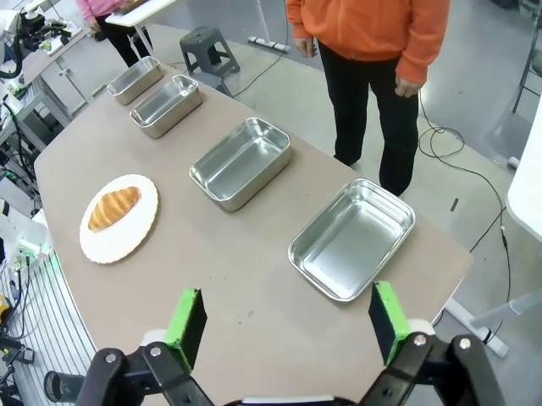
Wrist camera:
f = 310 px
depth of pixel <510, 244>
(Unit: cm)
Close to 117.8cm.

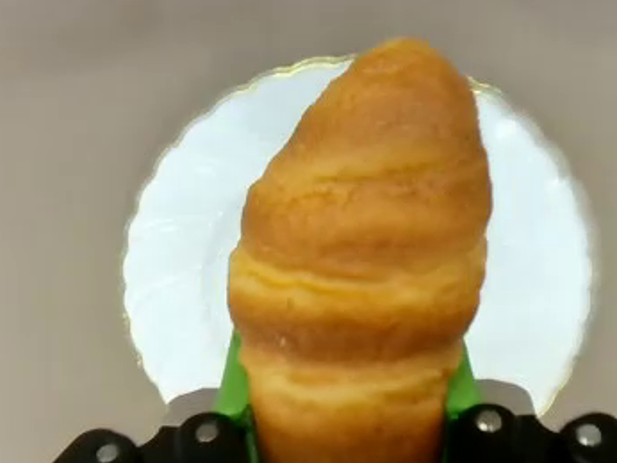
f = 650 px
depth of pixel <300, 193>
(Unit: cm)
Close to 11.0cm.

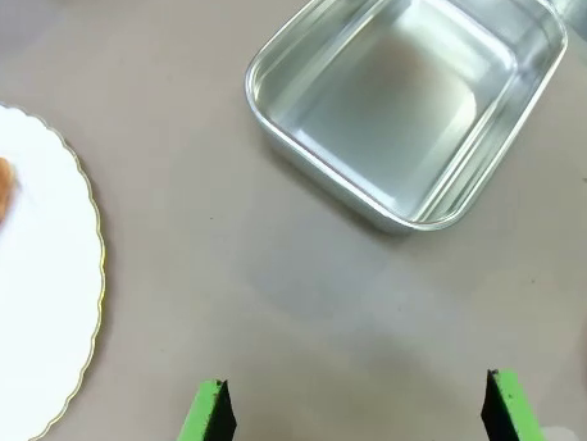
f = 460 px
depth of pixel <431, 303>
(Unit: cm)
Close to 25.5cm.

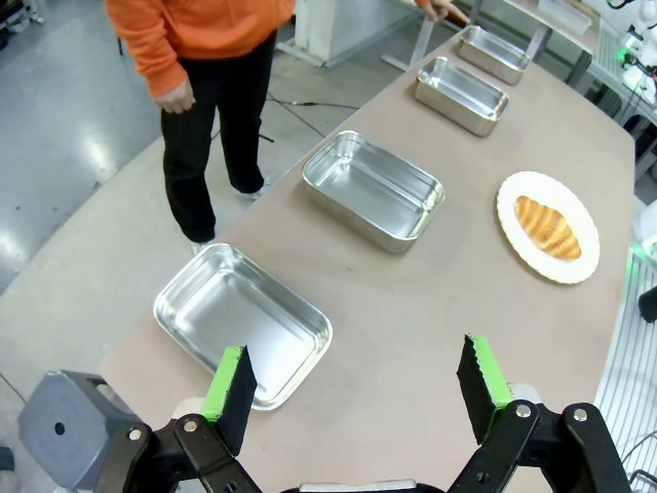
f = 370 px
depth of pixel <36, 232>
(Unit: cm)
Close to 140.5cm.

